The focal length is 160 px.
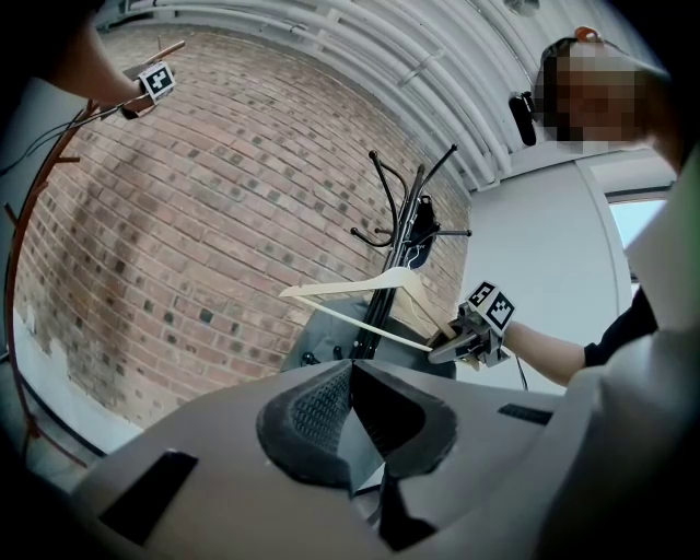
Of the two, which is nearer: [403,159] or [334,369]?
[334,369]

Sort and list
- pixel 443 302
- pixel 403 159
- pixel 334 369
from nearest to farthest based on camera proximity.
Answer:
1. pixel 334 369
2. pixel 403 159
3. pixel 443 302

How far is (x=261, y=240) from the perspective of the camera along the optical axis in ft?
1.689

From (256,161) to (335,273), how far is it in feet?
1.763

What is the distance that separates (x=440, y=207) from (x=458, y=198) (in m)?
0.398

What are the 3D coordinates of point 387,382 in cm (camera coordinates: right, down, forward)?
(1.9, 5.4, 7.7)

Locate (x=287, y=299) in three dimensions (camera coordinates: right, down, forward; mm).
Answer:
(-226, 68, 555)

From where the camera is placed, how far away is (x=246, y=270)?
0.491 meters

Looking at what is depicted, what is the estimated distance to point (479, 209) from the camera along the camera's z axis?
49.27 inches

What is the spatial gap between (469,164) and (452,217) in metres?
0.500

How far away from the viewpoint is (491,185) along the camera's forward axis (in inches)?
40.72

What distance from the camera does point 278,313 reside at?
53.9cm

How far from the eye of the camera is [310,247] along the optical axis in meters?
0.598

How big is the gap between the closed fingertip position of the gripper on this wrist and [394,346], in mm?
321

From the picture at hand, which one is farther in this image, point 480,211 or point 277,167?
point 480,211

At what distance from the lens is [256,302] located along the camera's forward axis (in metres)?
0.505

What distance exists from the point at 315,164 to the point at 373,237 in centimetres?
40.9

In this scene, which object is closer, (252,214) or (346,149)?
(252,214)

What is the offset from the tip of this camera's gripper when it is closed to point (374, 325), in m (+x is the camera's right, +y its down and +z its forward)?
(0.046, 0.053, 0.264)

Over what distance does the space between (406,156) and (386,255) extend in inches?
27.65

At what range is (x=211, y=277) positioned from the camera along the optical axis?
43.6cm

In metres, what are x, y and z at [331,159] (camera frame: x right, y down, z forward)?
(-0.088, -0.541, 0.641)

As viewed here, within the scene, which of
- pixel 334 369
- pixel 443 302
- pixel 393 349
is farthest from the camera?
pixel 443 302

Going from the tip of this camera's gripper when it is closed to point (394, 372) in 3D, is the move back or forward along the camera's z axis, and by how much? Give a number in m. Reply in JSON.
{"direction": "back", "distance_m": 0.019}

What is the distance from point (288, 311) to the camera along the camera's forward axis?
0.556 metres

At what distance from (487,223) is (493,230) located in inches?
3.81

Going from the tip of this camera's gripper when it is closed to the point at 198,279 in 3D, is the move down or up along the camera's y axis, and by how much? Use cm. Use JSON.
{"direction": "up", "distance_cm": 5.5}
